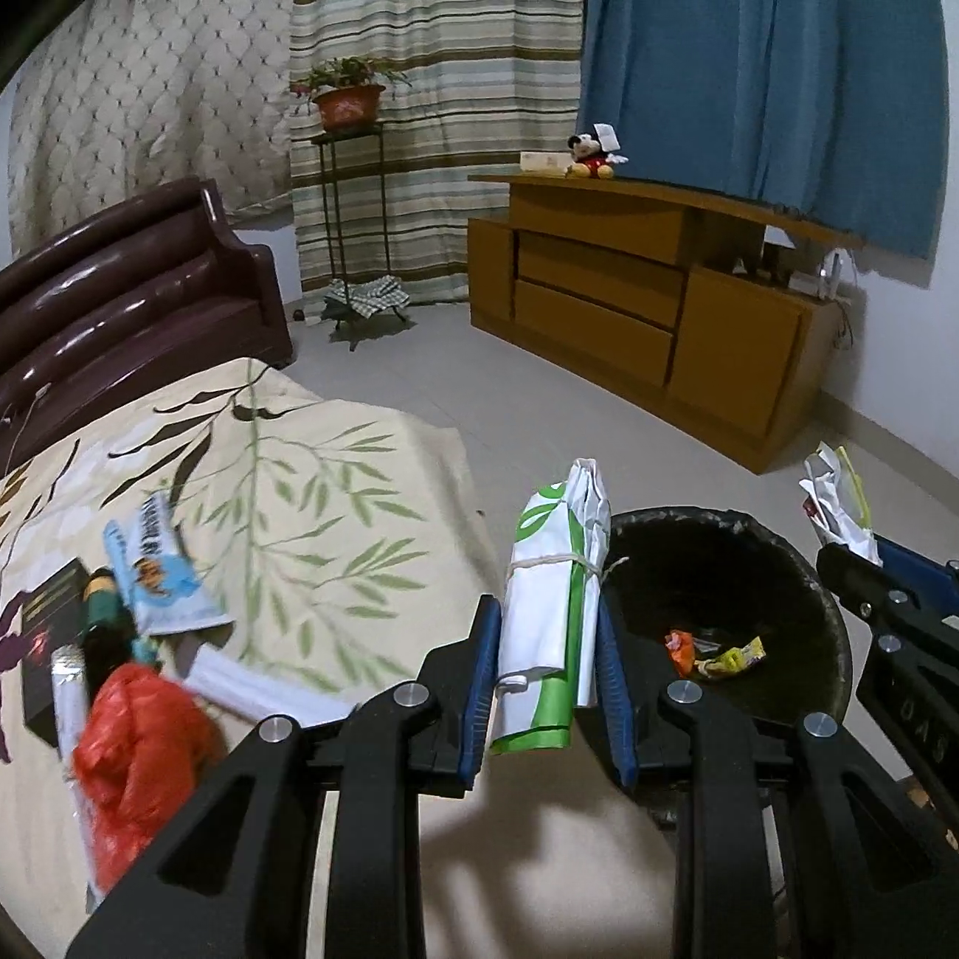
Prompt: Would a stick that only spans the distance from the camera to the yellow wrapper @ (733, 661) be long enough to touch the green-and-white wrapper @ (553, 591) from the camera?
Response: Yes

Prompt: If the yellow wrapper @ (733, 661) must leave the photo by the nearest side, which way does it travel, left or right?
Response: Right

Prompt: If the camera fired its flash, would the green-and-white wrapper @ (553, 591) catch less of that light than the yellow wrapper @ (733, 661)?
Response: No

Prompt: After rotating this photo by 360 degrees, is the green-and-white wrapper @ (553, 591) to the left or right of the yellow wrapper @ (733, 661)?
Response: Left

